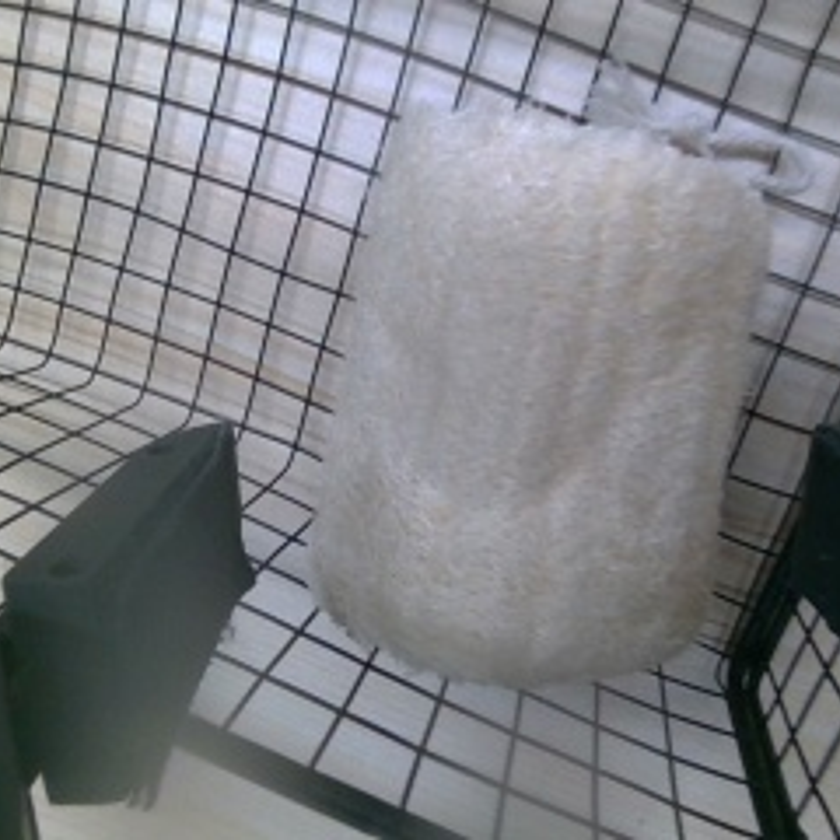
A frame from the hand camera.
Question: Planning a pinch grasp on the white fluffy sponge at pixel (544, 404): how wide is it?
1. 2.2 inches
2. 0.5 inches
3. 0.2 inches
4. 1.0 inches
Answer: 1.

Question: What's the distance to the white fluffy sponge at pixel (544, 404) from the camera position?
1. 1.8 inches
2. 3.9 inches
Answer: 2.

